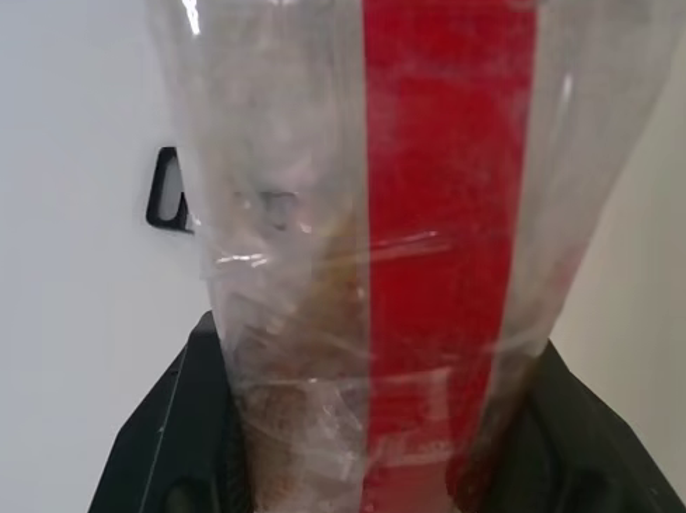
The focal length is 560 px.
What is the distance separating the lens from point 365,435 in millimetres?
64

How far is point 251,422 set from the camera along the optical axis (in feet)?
0.22

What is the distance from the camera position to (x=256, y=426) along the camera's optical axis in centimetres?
6.7

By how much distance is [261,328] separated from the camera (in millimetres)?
63

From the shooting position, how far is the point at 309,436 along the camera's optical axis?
6.5cm

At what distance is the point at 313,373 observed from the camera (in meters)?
0.06

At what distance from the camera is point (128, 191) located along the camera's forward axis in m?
0.54

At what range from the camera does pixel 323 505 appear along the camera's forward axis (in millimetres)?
70

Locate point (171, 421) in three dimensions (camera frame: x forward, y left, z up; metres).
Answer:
(0.062, 0.020, -0.019)

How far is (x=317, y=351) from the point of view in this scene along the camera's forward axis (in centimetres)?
6.2

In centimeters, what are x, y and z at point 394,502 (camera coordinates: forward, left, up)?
(7.0, -0.6, -3.1)

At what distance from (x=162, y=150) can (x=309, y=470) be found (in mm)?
512

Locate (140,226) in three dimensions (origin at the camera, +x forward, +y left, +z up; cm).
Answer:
(54.1, 20.1, 3.0)
